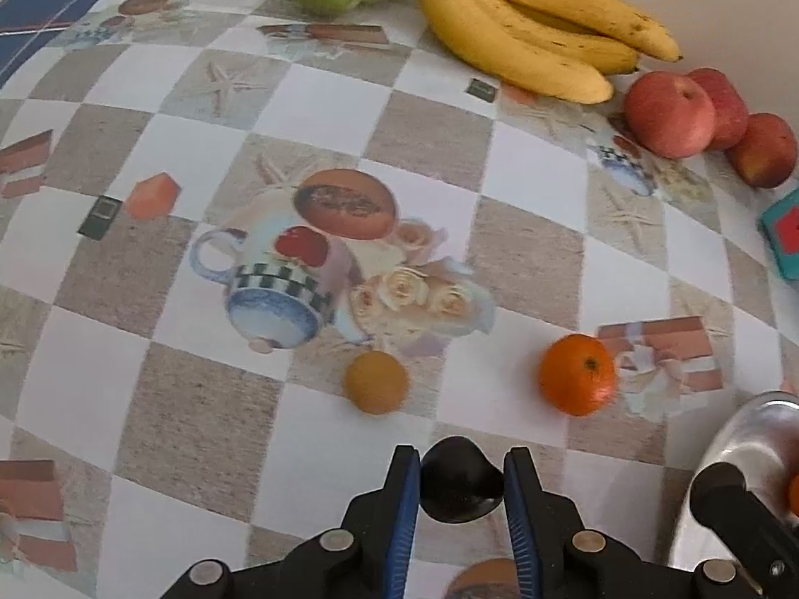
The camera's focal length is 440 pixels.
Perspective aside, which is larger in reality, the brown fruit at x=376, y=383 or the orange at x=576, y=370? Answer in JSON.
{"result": "orange"}
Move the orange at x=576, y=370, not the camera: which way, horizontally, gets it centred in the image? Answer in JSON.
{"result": "left"}
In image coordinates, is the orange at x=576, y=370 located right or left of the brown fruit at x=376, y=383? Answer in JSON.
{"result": "right"}
